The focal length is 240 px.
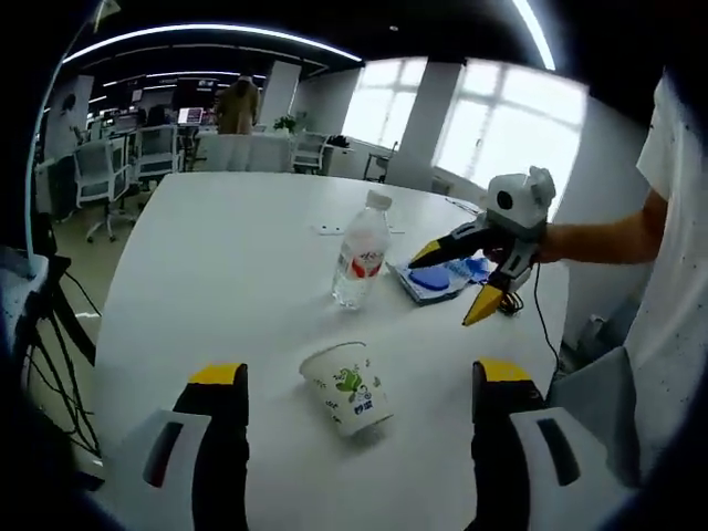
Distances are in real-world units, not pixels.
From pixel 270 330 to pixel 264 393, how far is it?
8.9 centimetres

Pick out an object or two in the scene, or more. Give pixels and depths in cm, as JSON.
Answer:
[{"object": "bottle", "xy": [361, 256], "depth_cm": 29.6}, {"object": "paper cup", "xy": [347, 384], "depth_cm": 18.0}, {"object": "white table", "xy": [221, 266], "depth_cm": 34.0}]

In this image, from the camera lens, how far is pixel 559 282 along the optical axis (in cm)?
85.0

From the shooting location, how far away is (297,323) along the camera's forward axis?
0.29 metres

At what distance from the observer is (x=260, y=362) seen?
8.96 inches

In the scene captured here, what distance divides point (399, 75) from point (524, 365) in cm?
432.8

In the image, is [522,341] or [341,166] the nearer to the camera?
[522,341]

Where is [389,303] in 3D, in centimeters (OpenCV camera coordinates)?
(5.0, 6.8, 38.7)

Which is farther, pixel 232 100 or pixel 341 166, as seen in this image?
pixel 341 166

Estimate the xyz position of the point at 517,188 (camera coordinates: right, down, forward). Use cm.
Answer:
(17.4, -8.3, 20.7)

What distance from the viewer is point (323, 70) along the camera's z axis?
438.3 cm

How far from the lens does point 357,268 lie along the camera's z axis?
0.31 metres

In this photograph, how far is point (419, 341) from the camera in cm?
32.8

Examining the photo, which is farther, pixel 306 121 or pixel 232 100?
pixel 306 121

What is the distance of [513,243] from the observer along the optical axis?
0.772 feet

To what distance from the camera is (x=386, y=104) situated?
10.964ft

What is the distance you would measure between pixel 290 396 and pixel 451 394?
0.657 ft

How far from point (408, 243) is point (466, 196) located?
2325 millimetres
